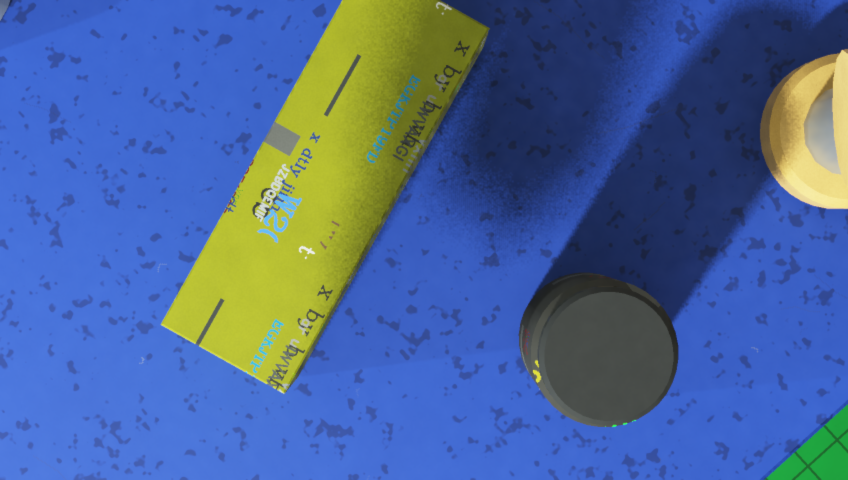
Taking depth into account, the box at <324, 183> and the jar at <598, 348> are 13.6 cm apart.
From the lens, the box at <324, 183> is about 89.2 cm away.
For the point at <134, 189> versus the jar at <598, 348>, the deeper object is the point at <134, 189>.
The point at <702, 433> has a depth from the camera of 99.0 cm.
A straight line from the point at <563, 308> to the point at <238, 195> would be 14.6 cm long.
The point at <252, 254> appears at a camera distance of 89.2 cm.
